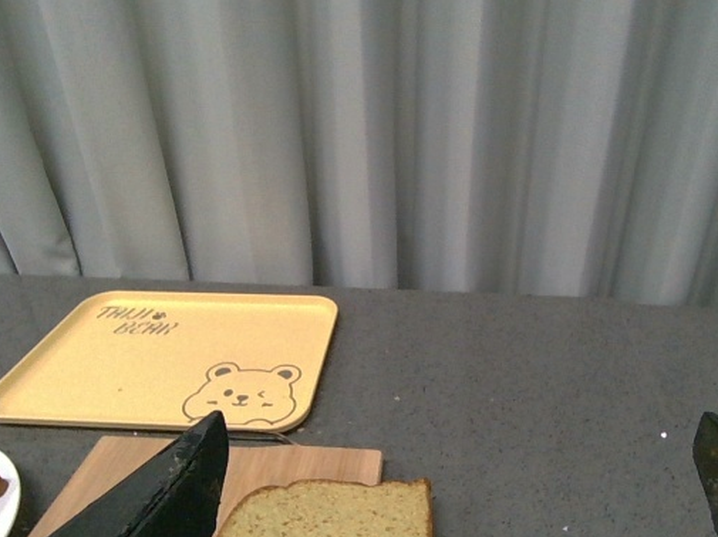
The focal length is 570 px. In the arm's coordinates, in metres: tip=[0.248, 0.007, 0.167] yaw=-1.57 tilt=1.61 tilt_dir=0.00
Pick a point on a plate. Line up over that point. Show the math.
Plate: at (2, 523)
Spot straight below the gripper: below the image
Gap right in the image ≈ -0.297 m
Gap up in the image ≈ 0.195 m
Image right, in the arm's axes = (cos(yaw), sin(yaw)) = (cos(-1.57), sin(-1.57)) = (0.001, -1.000)
Image up, in the arm's axes = (-sin(yaw), cos(yaw)) = (1.000, 0.001)
Move = gap right · image right + gap up · image up = -0.297 · (0.001, -1.000) + 0.195 · (1.000, 0.001) = (0.195, 0.297) m
Target = tip + move = (0.248, 0.007) + (0.195, 0.297) = (0.443, 0.304) m
Length of the move = √(0.195² + 0.297²) = 0.355 m
Already lined up (within 0.02 m)? 0.355 ≥ 0.02, so no
